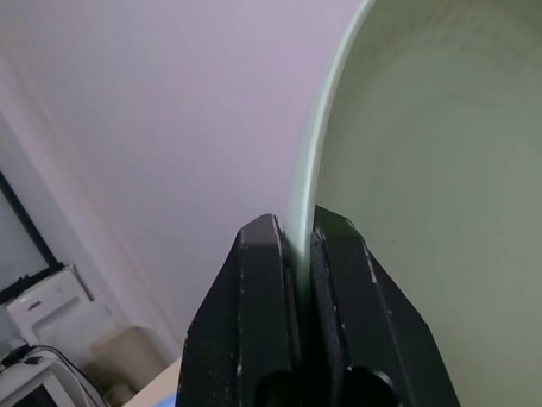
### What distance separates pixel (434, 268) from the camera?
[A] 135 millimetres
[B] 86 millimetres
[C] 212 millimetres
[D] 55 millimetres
[A] 135 millimetres

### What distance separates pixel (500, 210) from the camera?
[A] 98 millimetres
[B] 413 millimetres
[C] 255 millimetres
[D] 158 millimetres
[D] 158 millimetres

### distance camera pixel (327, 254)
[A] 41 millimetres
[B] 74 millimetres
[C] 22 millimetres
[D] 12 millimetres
[B] 74 millimetres

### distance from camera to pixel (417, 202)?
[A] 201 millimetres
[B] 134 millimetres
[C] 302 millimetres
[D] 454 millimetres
[B] 134 millimetres

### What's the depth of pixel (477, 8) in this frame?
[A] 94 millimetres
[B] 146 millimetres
[B] 146 millimetres

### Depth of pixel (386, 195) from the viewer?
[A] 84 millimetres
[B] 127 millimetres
[B] 127 millimetres

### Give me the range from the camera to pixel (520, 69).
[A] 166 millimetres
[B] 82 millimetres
[A] 166 millimetres

